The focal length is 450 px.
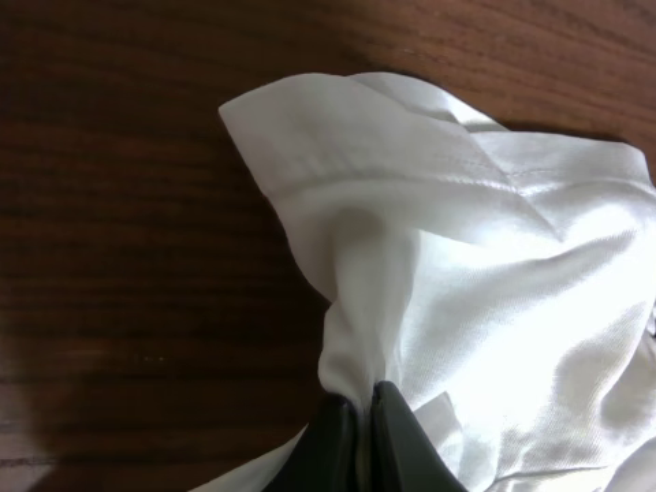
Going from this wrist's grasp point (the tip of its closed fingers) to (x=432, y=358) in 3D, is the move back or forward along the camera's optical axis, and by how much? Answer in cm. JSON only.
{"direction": "forward", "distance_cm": 2.8}

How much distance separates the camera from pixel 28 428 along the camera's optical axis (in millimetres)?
102

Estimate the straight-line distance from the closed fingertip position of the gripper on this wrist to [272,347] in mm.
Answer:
32

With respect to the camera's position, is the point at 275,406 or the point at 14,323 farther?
the point at 275,406

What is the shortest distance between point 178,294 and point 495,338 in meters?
0.09

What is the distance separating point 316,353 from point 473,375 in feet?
0.16

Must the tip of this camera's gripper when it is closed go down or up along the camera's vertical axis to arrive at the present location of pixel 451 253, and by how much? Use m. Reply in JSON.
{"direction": "up", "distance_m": 0.032}

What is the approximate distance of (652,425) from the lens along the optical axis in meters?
0.15

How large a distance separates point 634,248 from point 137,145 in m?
0.15

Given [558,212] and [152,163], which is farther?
[558,212]

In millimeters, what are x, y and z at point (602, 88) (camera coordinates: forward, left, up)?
(143, -93, 54)

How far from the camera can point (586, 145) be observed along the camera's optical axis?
0.14 meters

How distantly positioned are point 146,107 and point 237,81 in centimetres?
2.1

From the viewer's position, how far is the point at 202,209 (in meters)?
0.11

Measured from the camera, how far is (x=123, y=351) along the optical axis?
107mm

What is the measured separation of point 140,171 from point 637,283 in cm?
15.4

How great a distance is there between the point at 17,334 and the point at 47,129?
4.4 centimetres

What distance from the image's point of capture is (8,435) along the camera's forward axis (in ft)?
0.33

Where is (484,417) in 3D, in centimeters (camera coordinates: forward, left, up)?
(13.5, -4.9, -5.4)

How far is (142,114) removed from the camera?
0.10m

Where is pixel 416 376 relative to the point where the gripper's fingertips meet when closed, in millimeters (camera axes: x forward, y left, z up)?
(27, -18, -2)

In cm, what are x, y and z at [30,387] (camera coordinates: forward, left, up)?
(10.2, 6.5, -3.1)

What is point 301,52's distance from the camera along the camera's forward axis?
0.11m

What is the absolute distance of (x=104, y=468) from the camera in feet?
0.35

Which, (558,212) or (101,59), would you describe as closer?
(101,59)
